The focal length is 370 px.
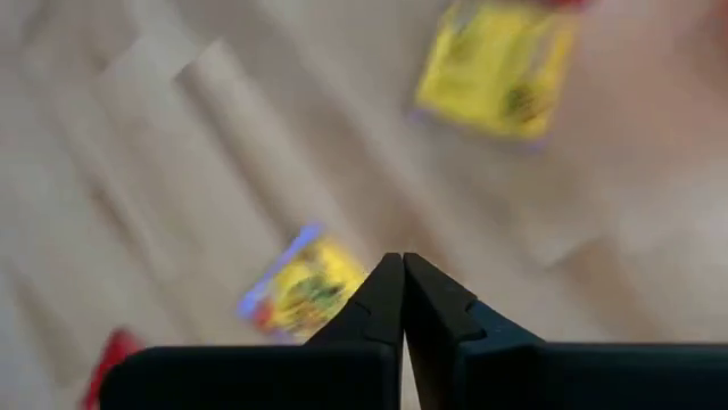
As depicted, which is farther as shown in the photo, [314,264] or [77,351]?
[77,351]

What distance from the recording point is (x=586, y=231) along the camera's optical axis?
0.215 meters

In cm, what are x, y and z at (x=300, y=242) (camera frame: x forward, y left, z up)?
(24.4, 4.6, -2.4)

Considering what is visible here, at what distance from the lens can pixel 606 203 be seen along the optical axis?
0.700ft

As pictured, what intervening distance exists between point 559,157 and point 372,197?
0.375 ft

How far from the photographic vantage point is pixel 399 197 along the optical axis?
0.767ft

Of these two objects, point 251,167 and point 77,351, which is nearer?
point 251,167

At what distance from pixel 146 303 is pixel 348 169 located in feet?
0.586

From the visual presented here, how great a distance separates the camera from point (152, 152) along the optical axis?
0.263m

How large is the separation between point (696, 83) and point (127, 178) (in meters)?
0.367

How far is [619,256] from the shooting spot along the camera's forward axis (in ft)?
0.698

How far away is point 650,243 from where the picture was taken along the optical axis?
210 mm

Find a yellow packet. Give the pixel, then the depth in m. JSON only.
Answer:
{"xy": [498, 66], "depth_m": 0.214}

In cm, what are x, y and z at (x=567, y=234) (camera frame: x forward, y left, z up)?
(21.7, -11.6, -1.7)

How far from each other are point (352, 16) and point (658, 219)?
0.722 ft

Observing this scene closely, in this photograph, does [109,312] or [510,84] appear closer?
[510,84]

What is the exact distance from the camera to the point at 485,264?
0.741 feet

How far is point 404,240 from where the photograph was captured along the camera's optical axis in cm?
23.4
